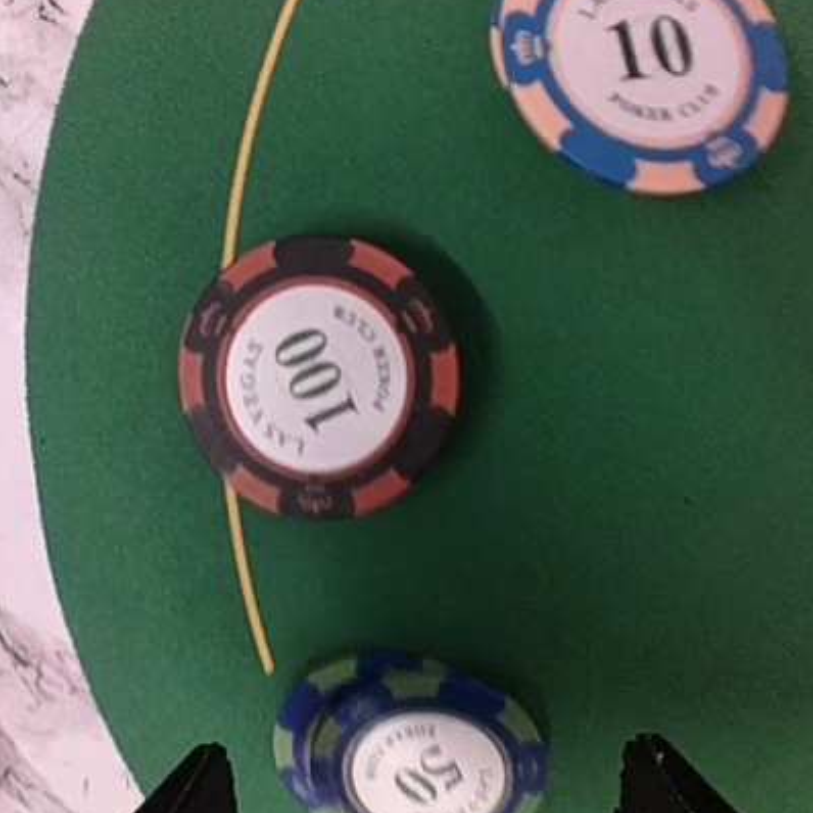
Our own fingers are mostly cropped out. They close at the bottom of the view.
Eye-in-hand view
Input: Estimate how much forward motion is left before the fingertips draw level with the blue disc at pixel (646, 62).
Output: 3.2 centimeters
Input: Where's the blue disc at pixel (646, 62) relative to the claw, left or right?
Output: right
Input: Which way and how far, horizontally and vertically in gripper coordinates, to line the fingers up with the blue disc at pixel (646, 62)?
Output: 2.8 centimeters to the right / 9.5 centimeters up
